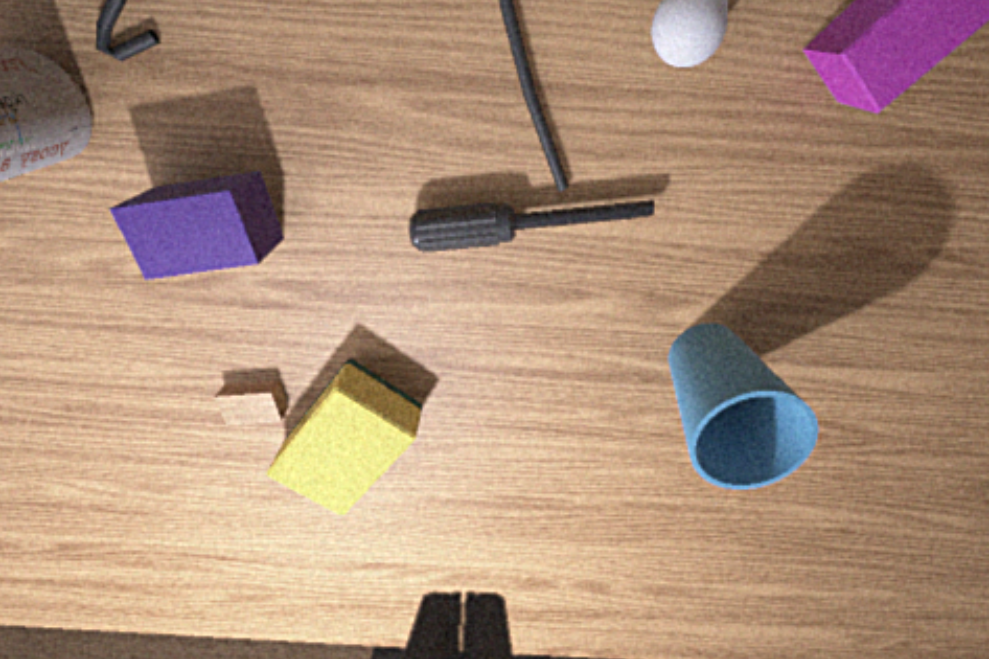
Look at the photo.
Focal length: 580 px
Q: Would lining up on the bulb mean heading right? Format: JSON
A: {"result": true}
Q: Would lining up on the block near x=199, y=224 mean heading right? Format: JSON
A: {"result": false}
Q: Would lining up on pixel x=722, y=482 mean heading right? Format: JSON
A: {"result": true}
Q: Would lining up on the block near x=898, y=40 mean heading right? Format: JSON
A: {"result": true}
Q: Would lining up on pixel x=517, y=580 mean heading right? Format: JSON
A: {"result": true}
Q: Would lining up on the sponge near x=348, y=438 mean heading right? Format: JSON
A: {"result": false}
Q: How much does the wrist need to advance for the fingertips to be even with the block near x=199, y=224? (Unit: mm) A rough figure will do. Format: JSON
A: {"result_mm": 209}
